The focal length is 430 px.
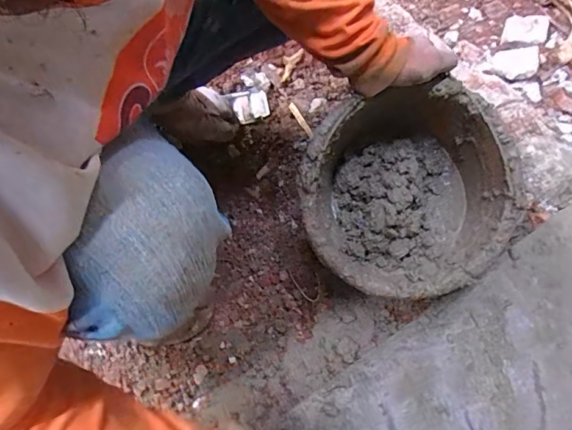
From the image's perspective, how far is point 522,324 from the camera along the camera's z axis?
55.7 centimetres

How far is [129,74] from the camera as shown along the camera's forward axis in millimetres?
244

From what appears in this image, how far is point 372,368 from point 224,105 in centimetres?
48.6

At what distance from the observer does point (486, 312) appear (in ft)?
1.871

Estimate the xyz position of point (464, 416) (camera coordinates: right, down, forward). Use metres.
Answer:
(0.215, 0.241, 0.516)

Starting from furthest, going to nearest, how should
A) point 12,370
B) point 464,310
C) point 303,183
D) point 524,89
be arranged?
1. point 524,89
2. point 464,310
3. point 303,183
4. point 12,370

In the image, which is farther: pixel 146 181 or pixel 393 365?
pixel 393 365

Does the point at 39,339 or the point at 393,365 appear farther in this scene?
the point at 393,365

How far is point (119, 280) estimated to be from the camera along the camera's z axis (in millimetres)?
230

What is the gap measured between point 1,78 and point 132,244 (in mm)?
95

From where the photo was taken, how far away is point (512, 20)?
84.2 cm

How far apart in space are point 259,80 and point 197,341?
1.550ft

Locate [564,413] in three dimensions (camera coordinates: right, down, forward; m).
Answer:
(0.327, 0.233, 0.505)

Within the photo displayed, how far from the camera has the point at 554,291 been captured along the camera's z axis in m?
0.574

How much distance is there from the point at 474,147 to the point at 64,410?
1.690 feet

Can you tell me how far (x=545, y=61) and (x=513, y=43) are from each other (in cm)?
6.8

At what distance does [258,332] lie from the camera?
1.952 ft

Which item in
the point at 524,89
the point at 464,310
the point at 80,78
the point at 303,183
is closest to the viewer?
the point at 80,78

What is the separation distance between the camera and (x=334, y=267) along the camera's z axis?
519 mm

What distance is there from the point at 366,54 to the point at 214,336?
16.17 inches

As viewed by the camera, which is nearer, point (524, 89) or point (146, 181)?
point (146, 181)

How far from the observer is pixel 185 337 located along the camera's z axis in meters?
0.595

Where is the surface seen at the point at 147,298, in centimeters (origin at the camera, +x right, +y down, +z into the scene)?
(-7.8, 4.7, 24.2)
